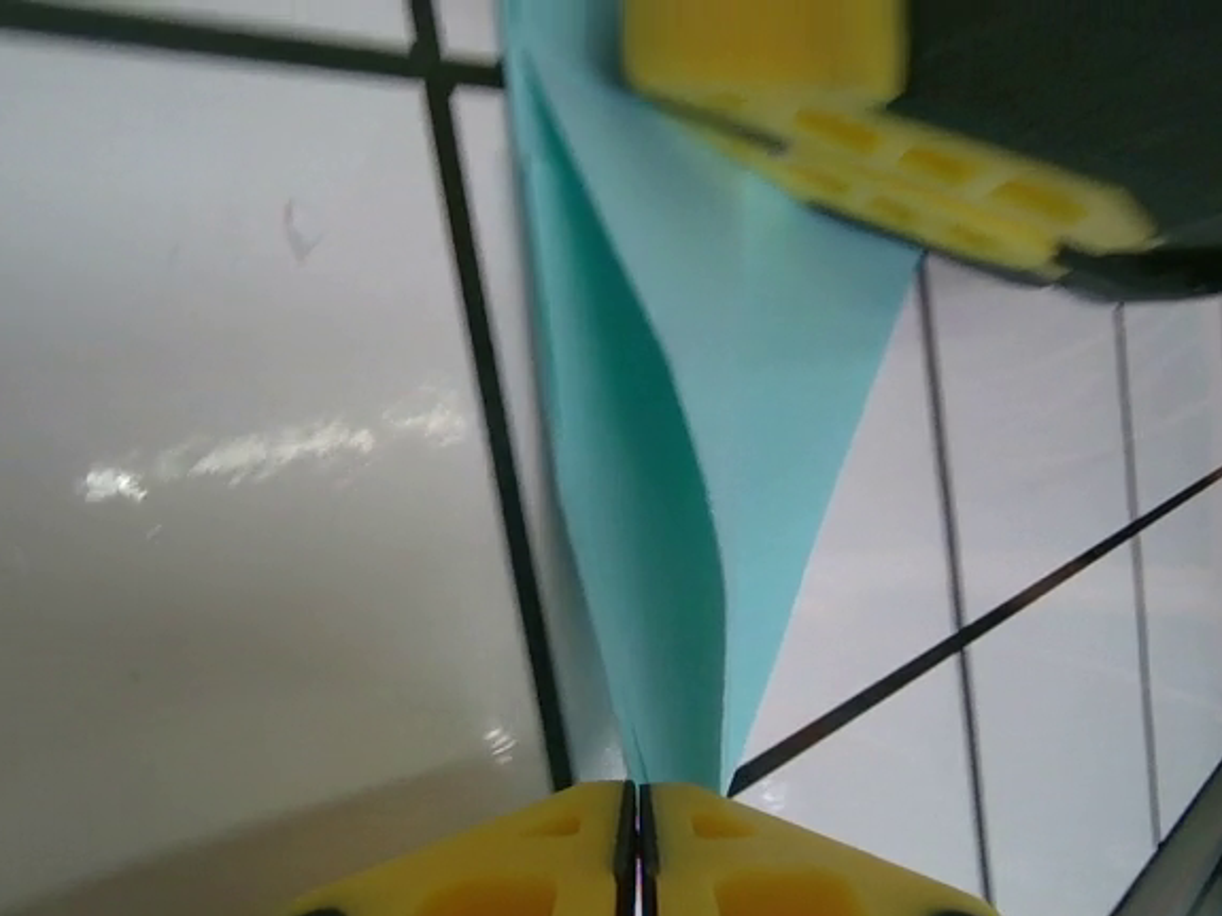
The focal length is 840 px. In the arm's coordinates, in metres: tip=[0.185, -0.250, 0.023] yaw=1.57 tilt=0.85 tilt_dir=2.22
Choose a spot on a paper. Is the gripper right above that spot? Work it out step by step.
Paper: pixel (783, 364)
Going straight down, the gripper lands at: (552, 787)
Offset right in the image ≈ 0.044 m
Offset up in the image ≈ 0.059 m
Image right, in the arm's axes = (cos(yaw), sin(yaw)) = (cos(1.57), sin(1.57)) = (0.001, 1.000)
Image up, in the arm's axes = (-sin(yaw), cos(yaw)) = (-1.000, 0.001)
Move = offset right × image right + offset up × image up = 0.044 × (0.001, 1.000) + 0.059 × (-1.000, 0.001) = (-0.059, 0.044) m
Goal = tip + move = (0.185, -0.250) + (-0.059, 0.044) = (0.126, -0.206) m
Length of the move = √((-0.059)² + 0.044²) = 0.074 m
Lined up (within 0.02 m)? 0.074 ≥ 0.02, so no
